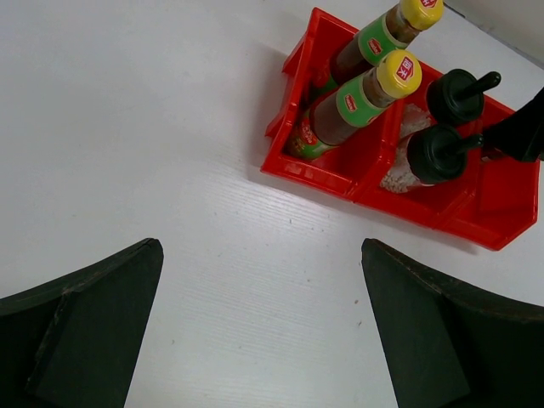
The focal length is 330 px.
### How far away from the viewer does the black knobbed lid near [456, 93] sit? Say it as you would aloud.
Thirty-six centimetres.

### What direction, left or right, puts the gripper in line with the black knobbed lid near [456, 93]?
Right.

